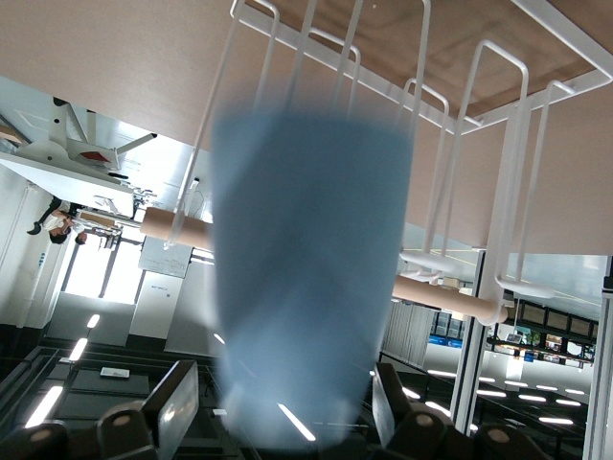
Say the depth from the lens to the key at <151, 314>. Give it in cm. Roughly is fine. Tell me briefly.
I don't see a key.

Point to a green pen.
I can't spot any green pen.

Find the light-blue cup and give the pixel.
<306, 267>

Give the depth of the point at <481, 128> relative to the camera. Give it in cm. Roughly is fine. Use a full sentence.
The camera is separated from the point at <481, 128> by 34 centimetres.

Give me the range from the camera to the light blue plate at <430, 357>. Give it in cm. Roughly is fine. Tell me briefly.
I can't see the light blue plate here.

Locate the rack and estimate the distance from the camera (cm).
<507, 173>, 27 centimetres

